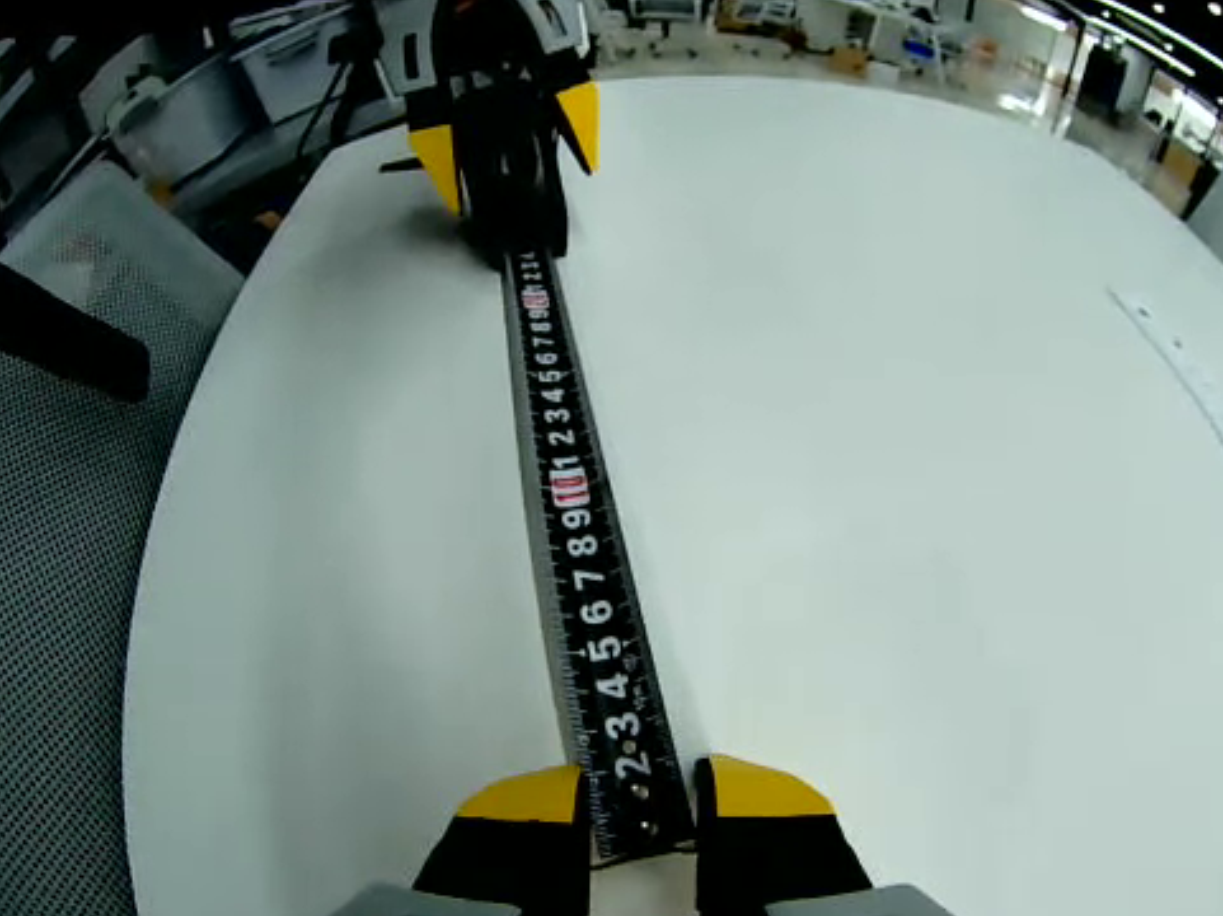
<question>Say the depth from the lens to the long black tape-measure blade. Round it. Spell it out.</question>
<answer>Thirteen centimetres.</answer>
